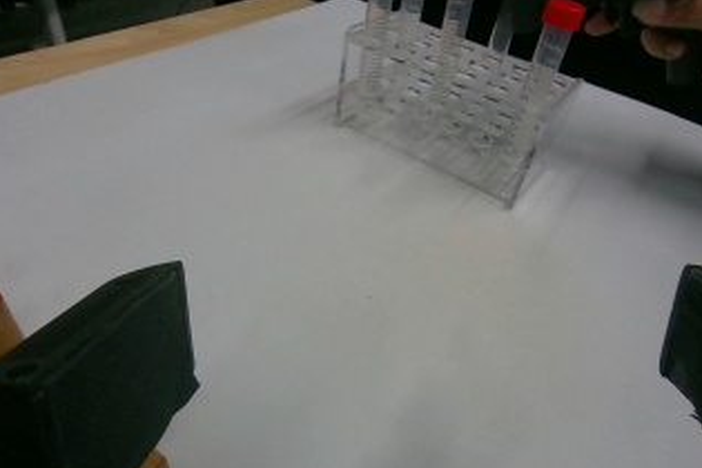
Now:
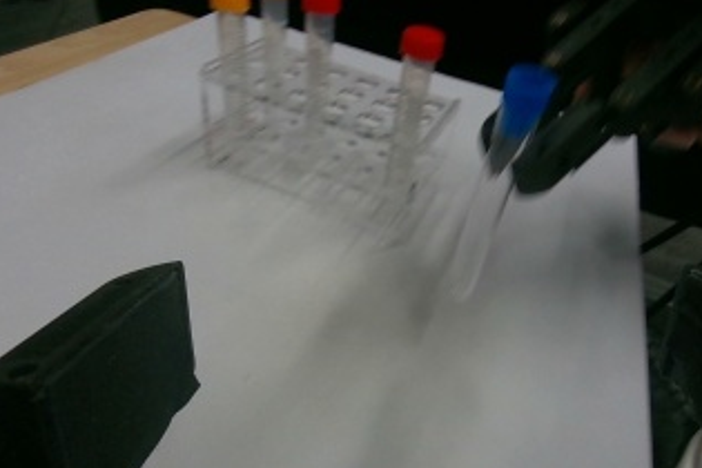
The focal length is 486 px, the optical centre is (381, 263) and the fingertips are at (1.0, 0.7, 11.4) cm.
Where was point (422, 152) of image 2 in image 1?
[544, 122]
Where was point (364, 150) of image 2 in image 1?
[486, 117]
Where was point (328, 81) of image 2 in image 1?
[459, 53]
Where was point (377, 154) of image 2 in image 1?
[499, 122]
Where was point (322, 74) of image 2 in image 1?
[453, 47]
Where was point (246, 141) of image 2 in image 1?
[374, 103]
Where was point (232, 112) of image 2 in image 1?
[367, 74]
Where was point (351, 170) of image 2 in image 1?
[471, 135]
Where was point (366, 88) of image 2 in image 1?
[494, 62]
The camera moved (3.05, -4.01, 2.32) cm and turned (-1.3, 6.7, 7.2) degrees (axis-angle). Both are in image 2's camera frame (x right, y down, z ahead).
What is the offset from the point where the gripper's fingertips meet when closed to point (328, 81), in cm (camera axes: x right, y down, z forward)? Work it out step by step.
In image 1: (459, 53)
Lens distortion: small
With the camera's turn undone = (459, 53) rotated by (1.3, -6.7, -7.2) degrees = (375, 37)
Disparity in x = 375 - 328 = 47 px
Pixels from centre = 375 - 381 = -6 px
Depth = (focal length × move right - pixels from centre × move ahead) / disparity = (486 × 3.05 - (-6) × 2.32) / 47 = (1482.3 - (-13.92)) / 47 = 1496.22 / 47 = 31.8 cm
Right of the camera = (x - centre x) × depth / focal length = (328 - 381) × 31.8 / 486 = -3.5 cm
Down from the camera = (y - centre y) × depth / focal length = (81 - 263) × 31.8 / 486 = -11.9 cm
From the fingertips = (right, down, depth) - fingertips = (-3.5, -11.9, 31.8) - (1.0, 0.7, 11.4) = (-4.5, -12.6, 20.4) cm
If I closed now, would that point be between the fingertips? no
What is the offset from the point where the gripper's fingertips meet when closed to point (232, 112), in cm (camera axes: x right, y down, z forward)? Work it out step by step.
In image 1: (367, 74)
Lens distortion: small
With the camera's turn undone = (367, 74) rotated by (1.3, -6.7, -7.2) degrees = (284, 66)
Disparity in x = 284 - 232 = 52 px
Pixels from centre = 284 - 381 = -97 px
Depth = (focal length × move right - pixels from centre × move ahead) / disparity = (486 × 3.05 - (-97) × 2.32) / 52 = (1482.3 - (-225.04)) / 52 = 1707.34 / 52 = 32.8 cm
Right of the camera = (x - centre x) × depth / focal length = (232 - 381) × 32.8 / 486 = -10.1 cm
Down from the camera = (y - centre y) × depth / focal length = (112 - 263) × 32.8 / 486 = -10.2 cm
From the fingertips = (right, down, depth) - fingertips = (-10.1, -10.2, 32.8) - (1.0, 0.7, 11.4) = (-11.1, -10.9, 21.4) cm
If I closed now, would that point be between the fingertips? no
